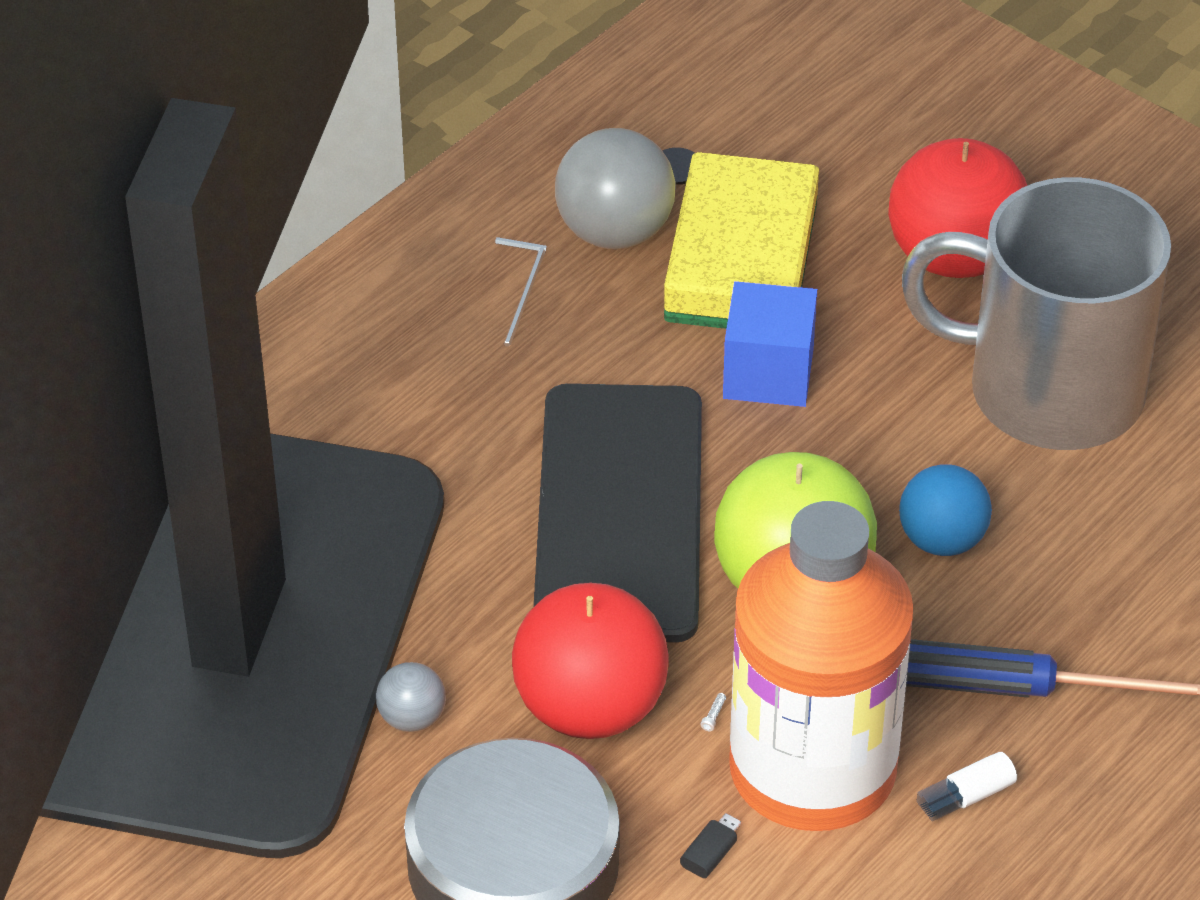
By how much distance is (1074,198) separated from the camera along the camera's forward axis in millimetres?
1529

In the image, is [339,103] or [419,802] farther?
[339,103]

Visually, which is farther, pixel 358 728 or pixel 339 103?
pixel 339 103

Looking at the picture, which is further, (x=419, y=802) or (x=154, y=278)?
(x=419, y=802)

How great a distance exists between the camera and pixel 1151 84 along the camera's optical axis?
2.96 meters

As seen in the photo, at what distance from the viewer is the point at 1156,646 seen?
1.46 meters

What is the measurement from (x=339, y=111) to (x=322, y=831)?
0.83 meters

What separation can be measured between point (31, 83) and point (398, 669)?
374 millimetres

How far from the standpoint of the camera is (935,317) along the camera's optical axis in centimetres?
155.2

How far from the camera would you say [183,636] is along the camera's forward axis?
1.45 meters

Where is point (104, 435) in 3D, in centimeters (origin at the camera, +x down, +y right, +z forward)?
(-0.5, -18.3, 127.2)

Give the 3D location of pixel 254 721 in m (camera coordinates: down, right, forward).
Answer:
(0.112, -0.143, 1.423)

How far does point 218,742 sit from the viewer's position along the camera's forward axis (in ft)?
4.64

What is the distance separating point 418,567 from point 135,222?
0.28 meters

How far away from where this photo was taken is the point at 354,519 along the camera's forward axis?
4.915 ft

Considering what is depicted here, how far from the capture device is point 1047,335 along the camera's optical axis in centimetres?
148.9

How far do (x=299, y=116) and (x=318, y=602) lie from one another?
0.685 ft
